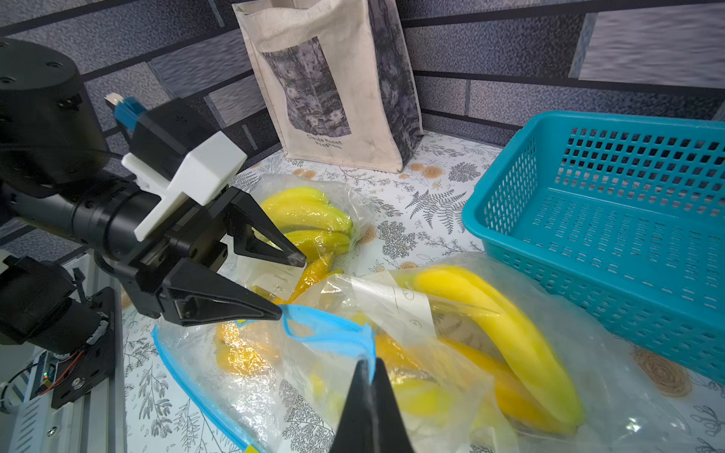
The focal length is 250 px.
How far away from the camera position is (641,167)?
33.8 centimetres

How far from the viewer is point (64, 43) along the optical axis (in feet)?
1.549

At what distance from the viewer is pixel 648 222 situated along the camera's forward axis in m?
0.335

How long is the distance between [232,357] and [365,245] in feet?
0.758

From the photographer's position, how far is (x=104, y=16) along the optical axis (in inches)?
19.36

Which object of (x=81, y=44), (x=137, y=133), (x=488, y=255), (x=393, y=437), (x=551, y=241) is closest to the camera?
(x=393, y=437)

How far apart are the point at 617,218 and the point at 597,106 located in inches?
7.42

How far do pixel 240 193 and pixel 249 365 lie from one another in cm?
20.7

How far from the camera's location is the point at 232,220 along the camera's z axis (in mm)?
222

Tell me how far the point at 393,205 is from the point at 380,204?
0.027m

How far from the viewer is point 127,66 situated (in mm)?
535

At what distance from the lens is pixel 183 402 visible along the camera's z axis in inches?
12.13

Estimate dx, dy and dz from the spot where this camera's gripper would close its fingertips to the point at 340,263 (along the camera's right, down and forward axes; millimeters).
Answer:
(-41, 2, 310)

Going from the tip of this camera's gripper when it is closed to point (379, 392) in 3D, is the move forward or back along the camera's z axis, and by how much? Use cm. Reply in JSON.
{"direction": "back", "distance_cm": 2.0}

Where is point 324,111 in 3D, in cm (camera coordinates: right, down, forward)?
(-8.3, -21.9, 51.0)

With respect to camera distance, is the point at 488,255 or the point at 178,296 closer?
the point at 178,296

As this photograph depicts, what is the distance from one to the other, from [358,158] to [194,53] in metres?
0.458

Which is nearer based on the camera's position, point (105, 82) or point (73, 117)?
point (73, 117)

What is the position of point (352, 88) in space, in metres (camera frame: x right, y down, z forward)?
(-0.024, -0.242, 0.470)

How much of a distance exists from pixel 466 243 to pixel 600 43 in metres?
0.340

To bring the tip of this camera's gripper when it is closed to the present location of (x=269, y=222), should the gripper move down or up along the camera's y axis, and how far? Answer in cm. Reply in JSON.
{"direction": "up", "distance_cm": 5.5}

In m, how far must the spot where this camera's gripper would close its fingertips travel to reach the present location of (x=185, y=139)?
0.141

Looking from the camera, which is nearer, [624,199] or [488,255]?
[488,255]

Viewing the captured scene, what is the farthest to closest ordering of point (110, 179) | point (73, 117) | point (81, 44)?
point (81, 44), point (110, 179), point (73, 117)

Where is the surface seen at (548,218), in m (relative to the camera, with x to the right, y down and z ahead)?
(0.270, -0.013, 0.376)

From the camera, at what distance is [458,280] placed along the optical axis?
9.07 inches

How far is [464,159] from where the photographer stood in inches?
20.73
